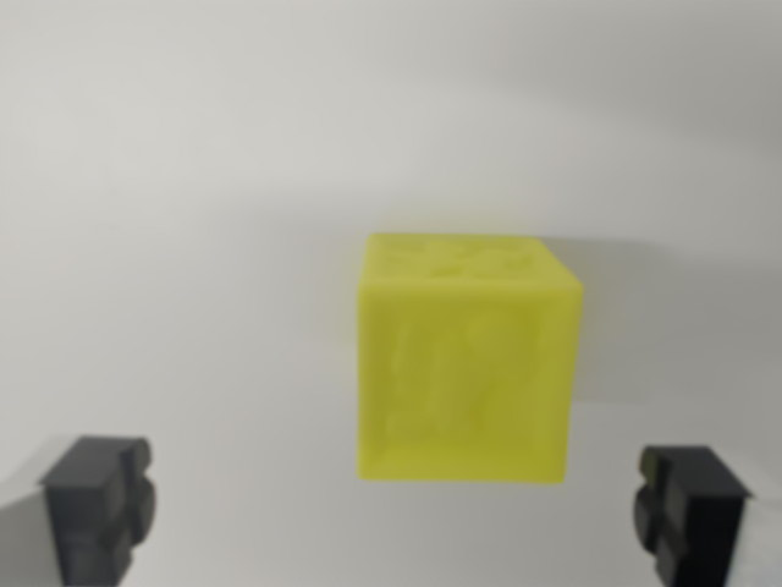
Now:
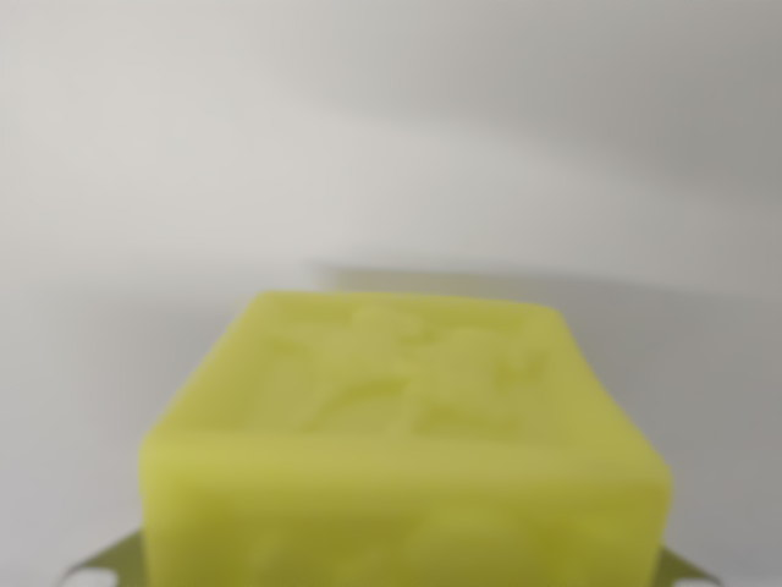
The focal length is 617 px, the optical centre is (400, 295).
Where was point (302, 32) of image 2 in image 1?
[387, 82]
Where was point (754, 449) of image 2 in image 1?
[688, 345]
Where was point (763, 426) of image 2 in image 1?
[693, 329]
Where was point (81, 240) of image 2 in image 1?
[244, 217]
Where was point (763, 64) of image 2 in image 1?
[675, 91]
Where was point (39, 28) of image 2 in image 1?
[224, 84]
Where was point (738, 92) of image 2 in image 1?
[661, 109]
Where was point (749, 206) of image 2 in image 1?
[673, 181]
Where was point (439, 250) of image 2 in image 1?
[474, 216]
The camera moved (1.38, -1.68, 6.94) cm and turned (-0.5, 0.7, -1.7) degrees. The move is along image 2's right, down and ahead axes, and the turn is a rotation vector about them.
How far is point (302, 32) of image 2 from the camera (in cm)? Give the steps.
Match in image 1: (387, 82)
Lens distortion: small
Corrected for the turn = (387, 82) rotated by (0.5, -0.7, 1.7) degrees = (386, 75)
Parallax in x = 386 − 302 = 84 px
Pixels from centre = 386 − 400 = -14 px
Depth = (focal length × move right − pixels from centre × move ahead) ÷ parallax = (617 × 1.38 − (-14) × 6.94) ÷ 84 = (851.46 − (-97.16)) ÷ 84 = 948.62 ÷ 84 = 11.3 cm
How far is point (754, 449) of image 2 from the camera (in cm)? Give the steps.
Match in image 1: (688, 345)
Lens distortion: small
Corrected for the turn = (688, 345) rotated by (0.5, -0.7, 1.7) degrees = (677, 348)
Parallax in y = 348 − 449 = -101 px
Pixels from centre = 348 − 295 = 53 px
Depth = (focal length × move down − pixels from centre × move ahead) ÷ parallax = (617 × (-1.68) − 53 × 6.94) ÷ (-101) = (-1036.56 − 367.82) ÷ (-101) = -1404.38 ÷ (-101) = 13.9 cm
